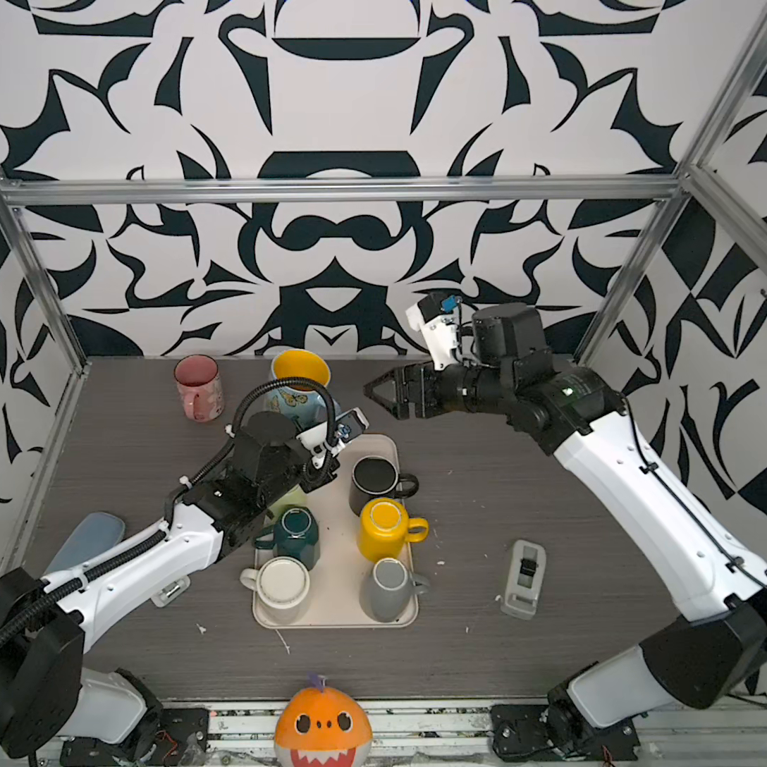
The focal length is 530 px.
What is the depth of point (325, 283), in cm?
110.8
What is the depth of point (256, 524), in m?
0.629
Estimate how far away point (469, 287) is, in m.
1.142
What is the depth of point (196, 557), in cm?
56.3
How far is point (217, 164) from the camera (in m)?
0.936
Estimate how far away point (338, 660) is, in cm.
82.1
